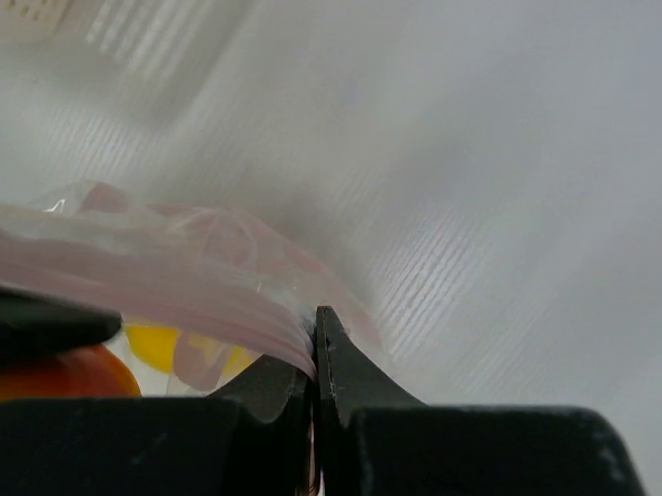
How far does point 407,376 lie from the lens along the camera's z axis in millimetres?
300

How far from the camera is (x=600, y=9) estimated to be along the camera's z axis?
25.3 cm

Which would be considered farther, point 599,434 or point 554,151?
point 554,151

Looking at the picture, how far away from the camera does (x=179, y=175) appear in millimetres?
282

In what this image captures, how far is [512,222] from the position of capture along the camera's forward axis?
27.7 centimetres

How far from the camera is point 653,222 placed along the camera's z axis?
27.3 cm

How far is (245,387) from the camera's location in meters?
0.081

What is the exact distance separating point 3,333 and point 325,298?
0.212 metres

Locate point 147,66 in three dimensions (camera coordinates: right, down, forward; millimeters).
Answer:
(-115, -114, 271)

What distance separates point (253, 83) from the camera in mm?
270

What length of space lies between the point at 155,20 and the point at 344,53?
11.8 centimetres

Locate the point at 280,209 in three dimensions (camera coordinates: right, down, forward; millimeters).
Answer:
(-32, -25, 283)

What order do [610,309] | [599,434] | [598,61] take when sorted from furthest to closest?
[610,309], [598,61], [599,434]

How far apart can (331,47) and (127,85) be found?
0.427ft

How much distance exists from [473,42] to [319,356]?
9.17 inches

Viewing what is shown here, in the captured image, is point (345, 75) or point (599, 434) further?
point (345, 75)

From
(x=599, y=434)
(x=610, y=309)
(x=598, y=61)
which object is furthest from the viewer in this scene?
(x=610, y=309)

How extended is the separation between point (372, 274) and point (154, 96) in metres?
0.180

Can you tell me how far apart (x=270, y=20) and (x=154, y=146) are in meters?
0.107

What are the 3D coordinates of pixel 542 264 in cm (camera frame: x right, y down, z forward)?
(13.6, 1.0, 28.1)

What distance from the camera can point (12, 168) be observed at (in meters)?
0.286

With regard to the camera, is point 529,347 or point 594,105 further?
point 529,347

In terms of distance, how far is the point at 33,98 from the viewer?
27.7 cm
